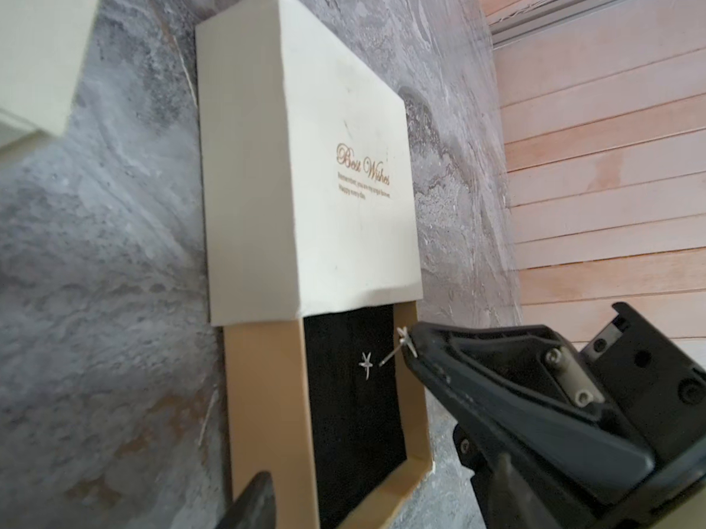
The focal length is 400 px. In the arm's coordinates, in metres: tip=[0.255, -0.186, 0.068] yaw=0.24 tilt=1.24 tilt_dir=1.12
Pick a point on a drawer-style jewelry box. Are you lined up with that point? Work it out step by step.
Drawer-style jewelry box: at (312, 172)
Going straight down, the gripper lands at: (309, 475)
Gap right in the picture: about -0.014 m
Gap up in the picture: about 0.078 m
Picture right, in the arm's axes = (cos(yaw), sin(yaw)) = (cos(0.24), sin(0.24)) = (0.971, 0.238)
Picture up, in the arm's axes = (-sin(yaw), cos(yaw)) = (-0.238, 0.971)
Move = gap right * picture right + gap up * picture up = -0.014 * (0.971, 0.238) + 0.078 * (-0.238, 0.971) = (-0.032, 0.072) m
New position = tip + move = (0.255, -0.186) + (-0.032, 0.072) = (0.223, -0.114) m
Distance to move = sqrt((-0.032)^2 + 0.072^2) = 0.079 m
Lined up (within 0.02 m)? 0.079 >= 0.02, so no
